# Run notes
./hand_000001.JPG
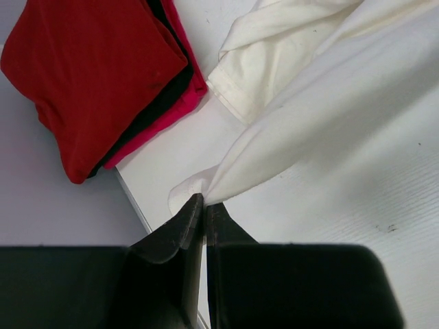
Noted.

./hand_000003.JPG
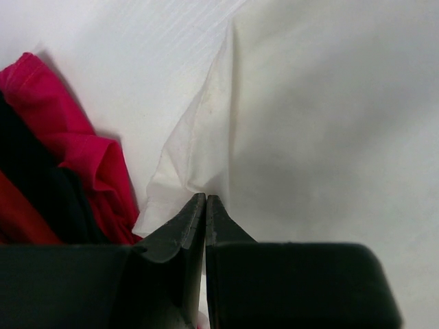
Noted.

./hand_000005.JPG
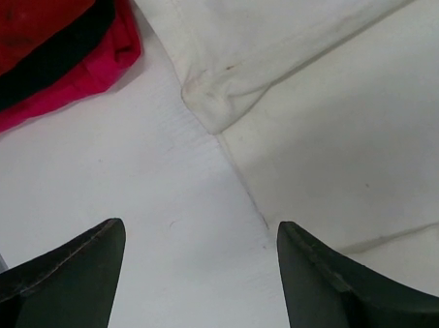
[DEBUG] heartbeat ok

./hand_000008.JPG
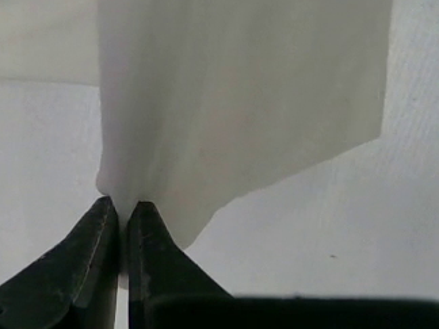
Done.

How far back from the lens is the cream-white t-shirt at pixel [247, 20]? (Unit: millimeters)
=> 252 millimeters from the camera.
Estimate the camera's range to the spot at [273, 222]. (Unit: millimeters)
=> 300 millimeters.
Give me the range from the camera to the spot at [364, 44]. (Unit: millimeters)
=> 269 millimeters.
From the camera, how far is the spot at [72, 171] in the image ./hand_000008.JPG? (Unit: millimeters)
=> Depth: 292 millimeters.
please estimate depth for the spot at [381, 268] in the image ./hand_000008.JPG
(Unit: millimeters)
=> It's roughly 308 millimeters from the lens.
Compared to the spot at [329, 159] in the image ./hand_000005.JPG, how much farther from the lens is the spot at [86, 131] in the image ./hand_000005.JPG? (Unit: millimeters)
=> My estimate is 52 millimeters.
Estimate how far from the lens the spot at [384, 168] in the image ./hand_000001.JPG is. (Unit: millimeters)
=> I'd estimate 258 millimeters.
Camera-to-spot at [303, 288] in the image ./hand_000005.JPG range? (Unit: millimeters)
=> 110 millimeters, roughly.
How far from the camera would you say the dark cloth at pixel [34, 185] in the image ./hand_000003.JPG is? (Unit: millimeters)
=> About 151 millimeters.
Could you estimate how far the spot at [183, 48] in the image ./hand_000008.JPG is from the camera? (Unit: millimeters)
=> 238 millimeters from the camera.
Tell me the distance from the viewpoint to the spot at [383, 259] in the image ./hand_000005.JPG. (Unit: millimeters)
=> 214 millimeters.
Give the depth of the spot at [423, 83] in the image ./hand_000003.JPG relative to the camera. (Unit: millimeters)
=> 104 millimeters, roughly.
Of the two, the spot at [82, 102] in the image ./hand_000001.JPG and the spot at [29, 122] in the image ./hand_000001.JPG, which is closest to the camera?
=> the spot at [82, 102] in the image ./hand_000001.JPG
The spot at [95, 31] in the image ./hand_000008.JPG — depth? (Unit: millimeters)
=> That's 263 millimeters.
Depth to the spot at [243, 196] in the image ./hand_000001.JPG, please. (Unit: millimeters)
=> Somewhere near 338 millimeters.
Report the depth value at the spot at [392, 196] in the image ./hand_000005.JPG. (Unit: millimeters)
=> 206 millimeters, roughly.
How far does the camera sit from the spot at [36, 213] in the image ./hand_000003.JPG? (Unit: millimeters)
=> Close to 140 millimeters.
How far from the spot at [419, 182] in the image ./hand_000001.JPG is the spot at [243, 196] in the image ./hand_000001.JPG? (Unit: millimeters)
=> It's about 181 millimeters.
